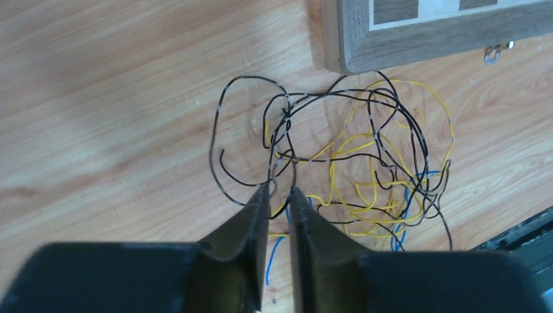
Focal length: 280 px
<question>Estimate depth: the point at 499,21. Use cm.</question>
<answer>Estimated at 18.9 centimetres.</answer>
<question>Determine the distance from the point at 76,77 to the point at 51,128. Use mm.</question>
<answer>Approximately 34 millimetres.</answer>
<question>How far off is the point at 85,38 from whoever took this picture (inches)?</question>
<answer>Roughly 5.9 inches.</answer>
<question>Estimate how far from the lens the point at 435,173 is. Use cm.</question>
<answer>It's 25.8 centimetres away.</answer>
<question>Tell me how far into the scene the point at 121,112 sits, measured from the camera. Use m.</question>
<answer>I'd estimate 0.167 metres.</answer>
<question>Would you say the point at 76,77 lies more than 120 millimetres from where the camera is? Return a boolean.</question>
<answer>true</answer>
